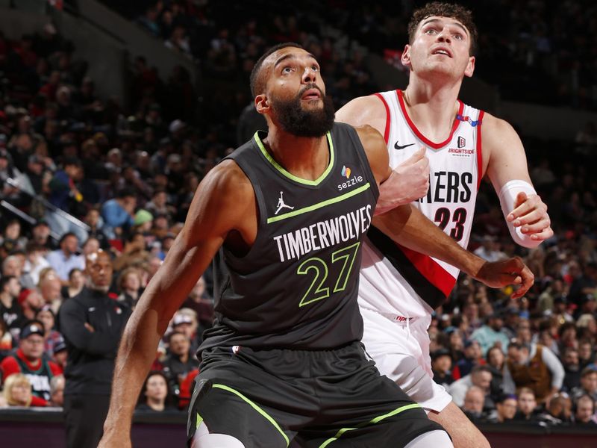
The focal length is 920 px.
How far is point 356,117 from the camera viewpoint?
4.34 meters

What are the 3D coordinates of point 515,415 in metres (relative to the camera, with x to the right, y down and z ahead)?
(2.14, 1.89, 9.12)

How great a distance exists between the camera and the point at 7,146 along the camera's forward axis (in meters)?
11.7

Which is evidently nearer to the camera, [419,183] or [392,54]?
[419,183]

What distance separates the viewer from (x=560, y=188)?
57.6 feet

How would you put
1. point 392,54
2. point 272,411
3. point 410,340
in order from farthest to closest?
1. point 392,54
2. point 410,340
3. point 272,411

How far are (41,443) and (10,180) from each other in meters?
4.81

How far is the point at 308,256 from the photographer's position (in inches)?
134

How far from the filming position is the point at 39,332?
7938 millimetres

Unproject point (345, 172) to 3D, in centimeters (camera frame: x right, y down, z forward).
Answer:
(18, -20, 357)

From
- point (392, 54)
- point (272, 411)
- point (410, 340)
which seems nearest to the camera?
point (272, 411)

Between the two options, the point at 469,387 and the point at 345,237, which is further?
the point at 469,387

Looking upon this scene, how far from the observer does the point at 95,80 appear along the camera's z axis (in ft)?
53.8

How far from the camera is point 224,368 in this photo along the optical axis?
3.37 meters

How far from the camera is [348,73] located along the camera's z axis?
18.4 meters

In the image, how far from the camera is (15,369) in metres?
7.87

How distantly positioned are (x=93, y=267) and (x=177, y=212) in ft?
18.2

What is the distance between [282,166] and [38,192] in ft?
27.9

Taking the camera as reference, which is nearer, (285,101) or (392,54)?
(285,101)

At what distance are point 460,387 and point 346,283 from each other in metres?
6.01

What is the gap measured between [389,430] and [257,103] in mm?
1332

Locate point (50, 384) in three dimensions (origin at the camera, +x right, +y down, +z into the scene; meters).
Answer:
(-2.15, 1.39, 7.99)

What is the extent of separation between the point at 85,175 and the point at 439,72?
8.78 metres
